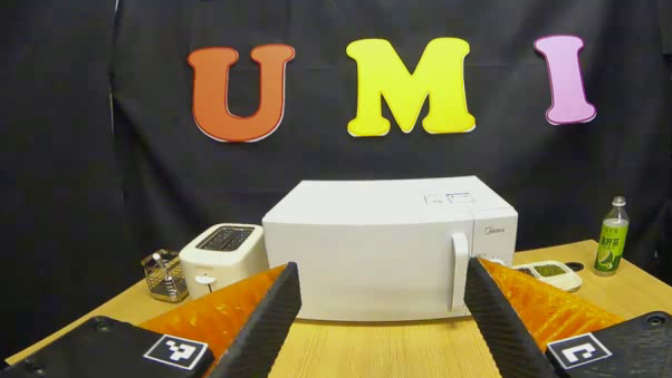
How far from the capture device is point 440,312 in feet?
1.80

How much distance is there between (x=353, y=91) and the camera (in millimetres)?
846

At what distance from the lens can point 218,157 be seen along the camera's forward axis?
2.980ft

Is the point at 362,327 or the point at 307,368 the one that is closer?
the point at 307,368

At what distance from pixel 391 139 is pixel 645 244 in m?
0.95

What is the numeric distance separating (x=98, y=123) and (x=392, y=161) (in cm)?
80.4

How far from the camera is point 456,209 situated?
0.53 meters

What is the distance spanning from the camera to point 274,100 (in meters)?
0.86

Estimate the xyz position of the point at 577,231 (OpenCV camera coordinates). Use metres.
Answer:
(0.677, 0.180, 0.858)

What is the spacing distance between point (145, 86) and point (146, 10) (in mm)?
256

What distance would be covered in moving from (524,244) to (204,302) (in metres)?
0.96

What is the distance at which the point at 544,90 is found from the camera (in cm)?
78.0

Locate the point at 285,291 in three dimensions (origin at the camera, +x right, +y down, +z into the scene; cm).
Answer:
(-2.0, 4.6, 13.4)

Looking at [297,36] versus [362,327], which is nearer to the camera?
[362,327]

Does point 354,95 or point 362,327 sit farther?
point 354,95

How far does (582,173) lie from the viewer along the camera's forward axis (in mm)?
817

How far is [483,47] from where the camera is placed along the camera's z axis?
2.580ft
